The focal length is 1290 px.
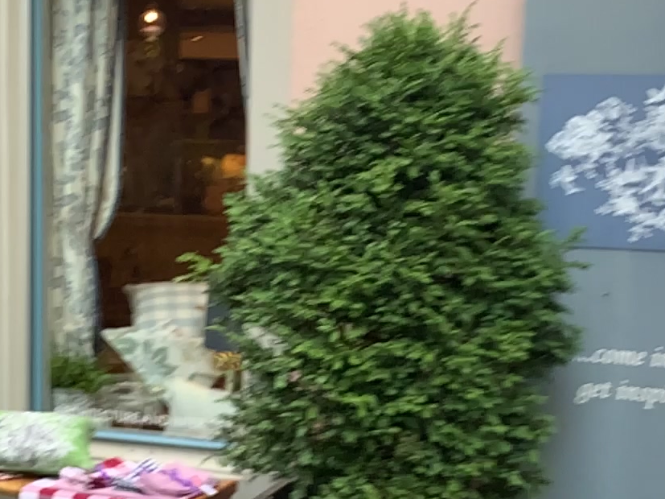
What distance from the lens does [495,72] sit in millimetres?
3207

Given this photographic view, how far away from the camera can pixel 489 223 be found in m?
3.13

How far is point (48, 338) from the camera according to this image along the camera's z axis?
4.83 metres

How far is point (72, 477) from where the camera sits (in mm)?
3908

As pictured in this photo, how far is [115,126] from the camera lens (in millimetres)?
4805

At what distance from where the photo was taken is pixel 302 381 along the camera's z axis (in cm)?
311

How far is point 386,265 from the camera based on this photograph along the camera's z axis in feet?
9.82

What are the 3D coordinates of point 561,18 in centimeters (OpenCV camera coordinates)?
(67, -67, 378)

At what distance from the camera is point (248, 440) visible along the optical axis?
3419 millimetres

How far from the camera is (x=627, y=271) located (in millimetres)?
3687
